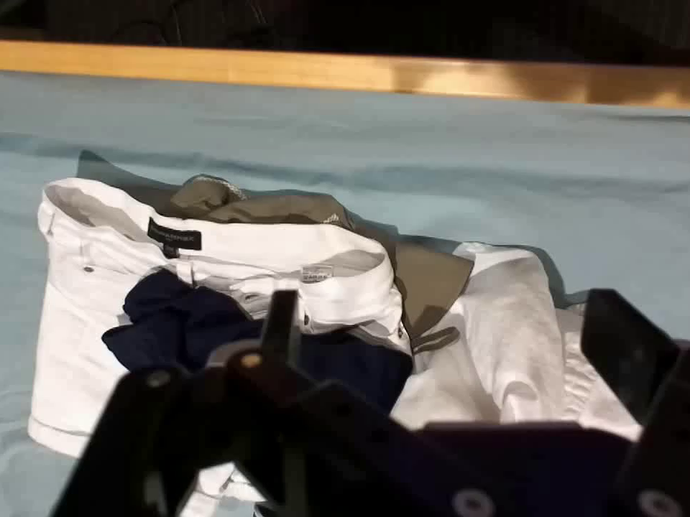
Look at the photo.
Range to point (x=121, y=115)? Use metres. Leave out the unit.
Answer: 0.501
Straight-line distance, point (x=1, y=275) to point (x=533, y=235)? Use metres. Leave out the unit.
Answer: 0.594
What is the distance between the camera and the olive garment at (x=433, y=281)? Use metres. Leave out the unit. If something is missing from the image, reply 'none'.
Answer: 0.464
